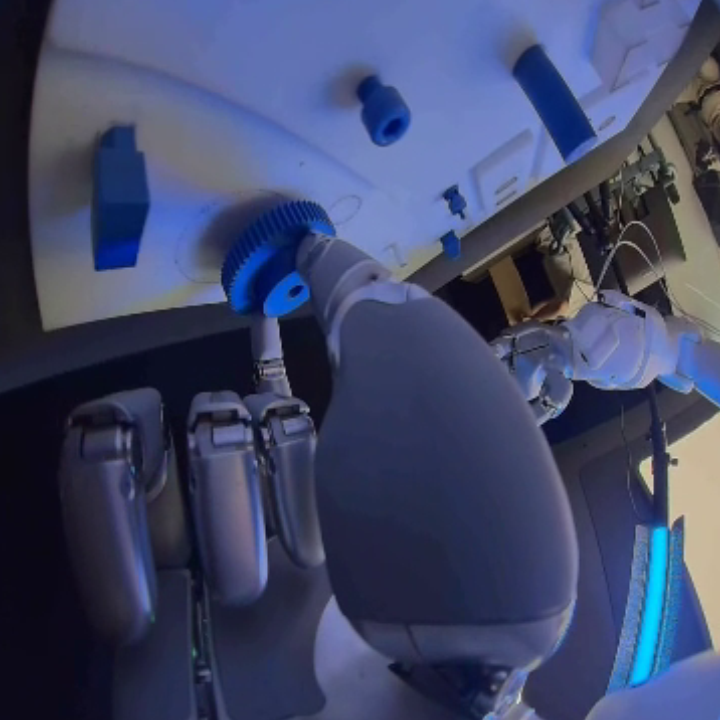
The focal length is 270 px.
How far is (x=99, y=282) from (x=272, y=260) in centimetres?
8.2

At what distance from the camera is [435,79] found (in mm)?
81

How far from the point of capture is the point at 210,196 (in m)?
0.088

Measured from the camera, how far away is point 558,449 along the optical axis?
8.393 feet

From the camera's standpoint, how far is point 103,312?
9.8 cm

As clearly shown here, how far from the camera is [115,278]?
0.289 ft

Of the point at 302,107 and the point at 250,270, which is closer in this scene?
the point at 302,107

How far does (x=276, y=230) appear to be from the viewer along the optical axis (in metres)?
0.113

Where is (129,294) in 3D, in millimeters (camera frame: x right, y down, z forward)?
(-113, -27, 103)

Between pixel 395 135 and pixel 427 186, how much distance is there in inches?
4.40

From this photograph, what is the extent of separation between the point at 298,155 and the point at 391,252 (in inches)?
6.68

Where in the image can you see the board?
(248, 5)

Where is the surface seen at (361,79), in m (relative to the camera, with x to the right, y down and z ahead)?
(0.001, -0.067, 0.065)

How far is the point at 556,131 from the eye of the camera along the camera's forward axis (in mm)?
74

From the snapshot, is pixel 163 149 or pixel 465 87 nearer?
pixel 163 149

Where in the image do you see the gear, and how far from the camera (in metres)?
(276, 258), 0.122 metres

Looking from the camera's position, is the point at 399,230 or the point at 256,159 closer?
the point at 256,159

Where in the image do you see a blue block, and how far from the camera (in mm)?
(123, 194), 43 mm

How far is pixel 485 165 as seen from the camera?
0.171 m

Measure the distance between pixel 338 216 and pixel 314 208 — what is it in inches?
1.37
